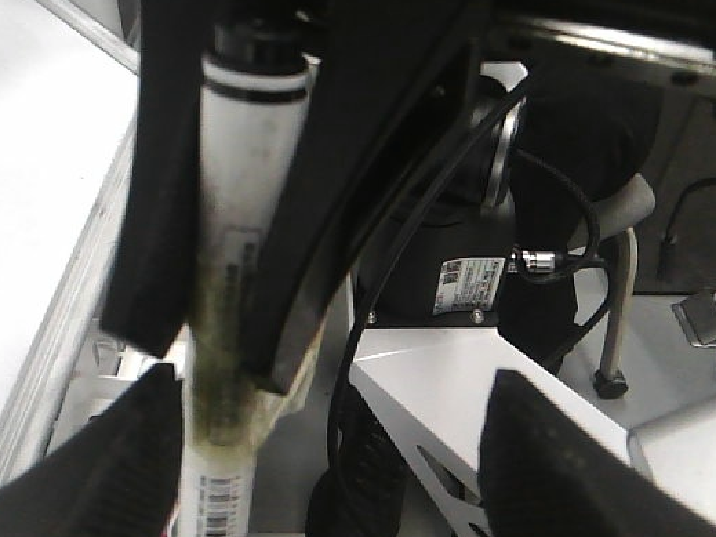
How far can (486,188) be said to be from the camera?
35.3 centimetres

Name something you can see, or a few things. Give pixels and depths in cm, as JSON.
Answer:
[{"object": "marker", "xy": [232, 258], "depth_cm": 11.5}]

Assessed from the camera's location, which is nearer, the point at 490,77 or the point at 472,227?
the point at 490,77

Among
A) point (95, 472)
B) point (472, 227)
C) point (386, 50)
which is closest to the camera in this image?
point (95, 472)

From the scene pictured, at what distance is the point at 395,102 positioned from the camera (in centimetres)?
10.1

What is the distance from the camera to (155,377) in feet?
0.338

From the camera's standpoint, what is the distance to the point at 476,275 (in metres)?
0.402

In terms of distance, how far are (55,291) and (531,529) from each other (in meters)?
0.255

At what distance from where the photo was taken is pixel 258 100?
105mm

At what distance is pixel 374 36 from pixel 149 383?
0.061 meters

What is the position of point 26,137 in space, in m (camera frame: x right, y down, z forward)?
(-0.163, -0.065, 0.329)

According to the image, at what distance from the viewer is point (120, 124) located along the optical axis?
38.6 centimetres

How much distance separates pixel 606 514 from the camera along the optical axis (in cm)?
7.5

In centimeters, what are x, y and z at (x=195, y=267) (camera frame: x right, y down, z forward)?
(-2.9, 0.0, 12.0)

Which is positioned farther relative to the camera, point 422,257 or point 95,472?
point 422,257

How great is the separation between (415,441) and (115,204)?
0.769ft

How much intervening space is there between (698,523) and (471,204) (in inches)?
11.52

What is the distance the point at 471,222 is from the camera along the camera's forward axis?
37.0cm
